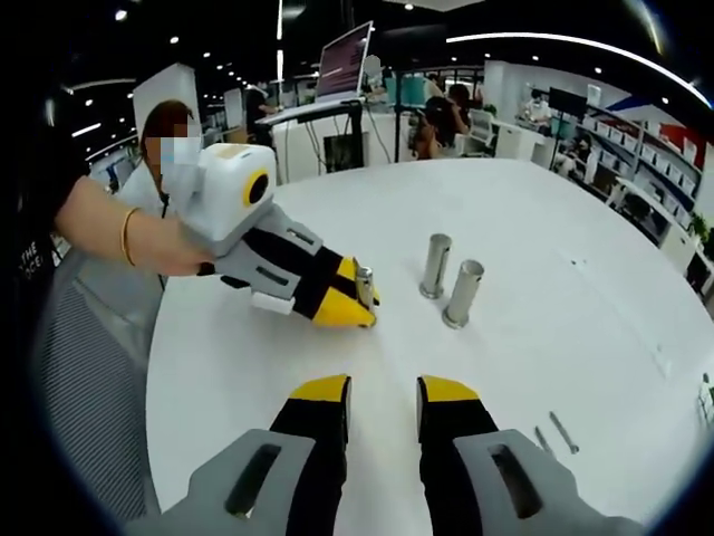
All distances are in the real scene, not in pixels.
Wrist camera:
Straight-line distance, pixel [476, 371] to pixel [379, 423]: 9.1cm.
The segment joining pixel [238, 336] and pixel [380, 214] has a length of 27.1cm.
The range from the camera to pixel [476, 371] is 17.3cm.
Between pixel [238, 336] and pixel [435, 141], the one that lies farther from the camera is pixel [435, 141].
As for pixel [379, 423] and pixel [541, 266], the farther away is pixel [541, 266].
